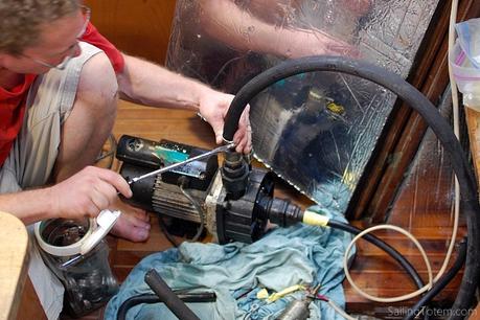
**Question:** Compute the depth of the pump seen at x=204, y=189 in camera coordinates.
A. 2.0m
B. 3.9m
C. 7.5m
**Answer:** A

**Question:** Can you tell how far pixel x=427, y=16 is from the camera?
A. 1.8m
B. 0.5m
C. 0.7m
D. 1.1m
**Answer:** A

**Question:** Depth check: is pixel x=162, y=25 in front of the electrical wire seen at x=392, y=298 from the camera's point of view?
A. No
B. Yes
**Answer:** A

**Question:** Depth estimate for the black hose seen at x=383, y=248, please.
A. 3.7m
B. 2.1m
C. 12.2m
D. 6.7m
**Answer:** B

